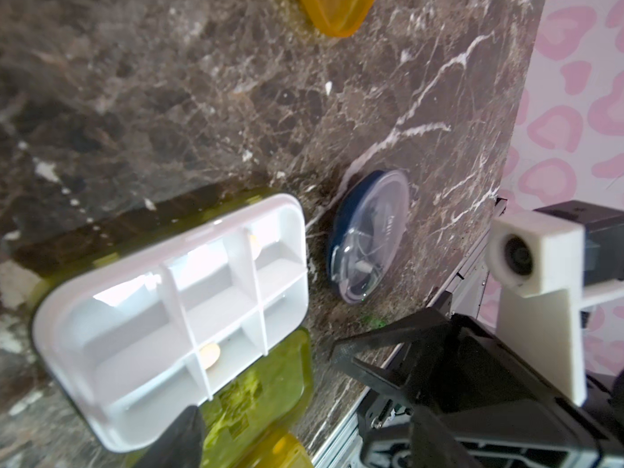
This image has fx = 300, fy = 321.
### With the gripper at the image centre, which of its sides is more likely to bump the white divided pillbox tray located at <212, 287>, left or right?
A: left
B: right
A

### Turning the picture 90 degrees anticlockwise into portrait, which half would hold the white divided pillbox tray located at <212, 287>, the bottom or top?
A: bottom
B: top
A

